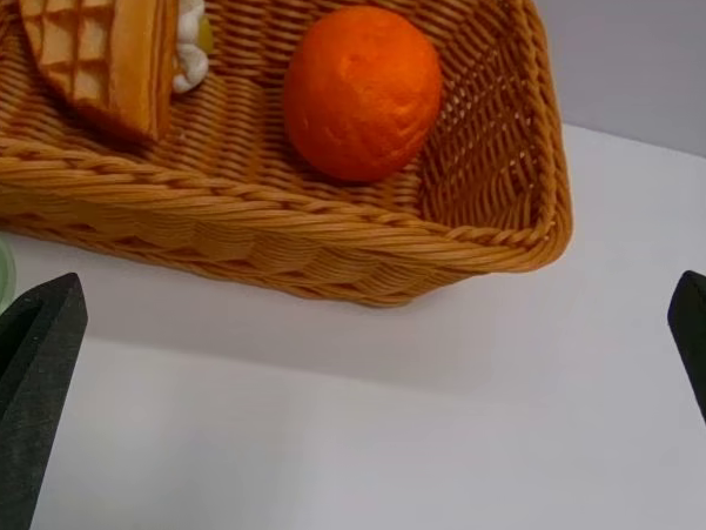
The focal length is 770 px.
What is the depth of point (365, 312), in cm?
36.1
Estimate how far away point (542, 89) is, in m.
0.340
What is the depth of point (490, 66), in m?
0.381
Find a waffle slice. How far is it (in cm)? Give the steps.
Location: (96, 0)
Edge pixels: (37, 69), (175, 35)
Size in the image = √((175 − 37)² + (69 − 35)²) = 142 px
Actual size ≈ 6.3 cm
Distance from the camera = focal length × actual size / size in the image = 770 × 6.3 / 142 = 34.2 cm
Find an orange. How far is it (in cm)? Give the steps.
Location: (363, 86)
Edge pixels: (324, 172), (398, 14)
Size in the image = √((398 − 324)² + (172 − 14)²) = 174 px
Actual size ≈ 7.7 cm
Distance from the camera = focal length × actual size / size in the image = 770 × 7.7 / 174 = 34.1 cm
